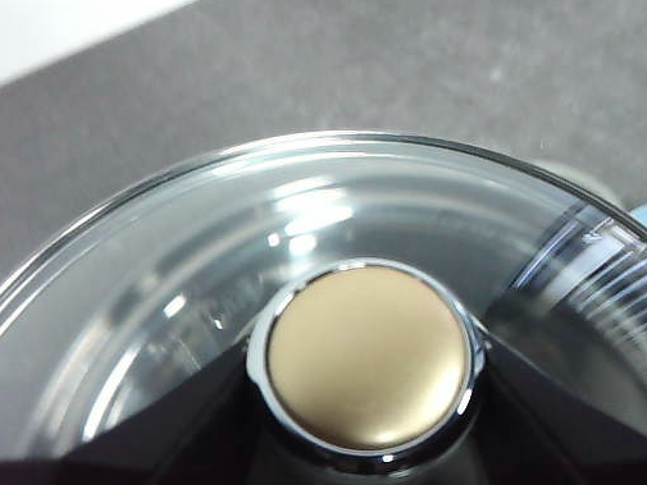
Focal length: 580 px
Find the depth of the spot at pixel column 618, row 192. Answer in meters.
0.393 meters.
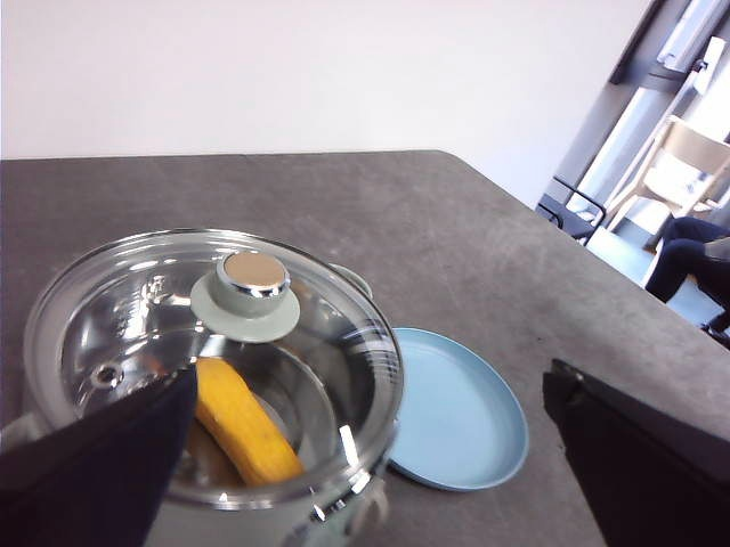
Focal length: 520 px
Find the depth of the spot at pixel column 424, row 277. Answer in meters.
0.744 meters.
